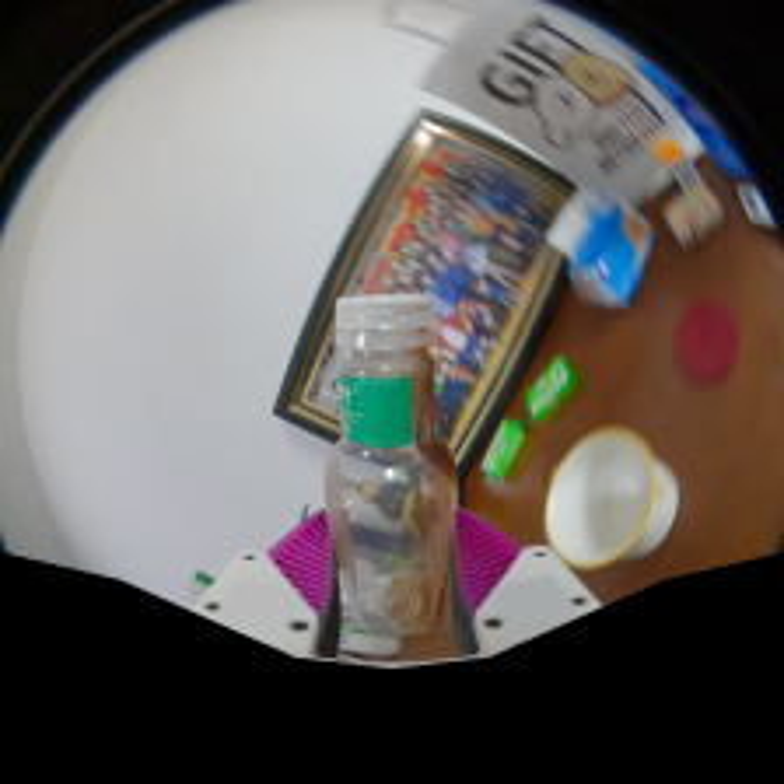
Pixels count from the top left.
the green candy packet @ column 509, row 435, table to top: 2.5cm
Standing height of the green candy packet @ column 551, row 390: 2.4cm
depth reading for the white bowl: 17.4cm
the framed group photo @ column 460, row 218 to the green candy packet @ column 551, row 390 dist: 29.2cm
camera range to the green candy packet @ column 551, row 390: 35.5cm
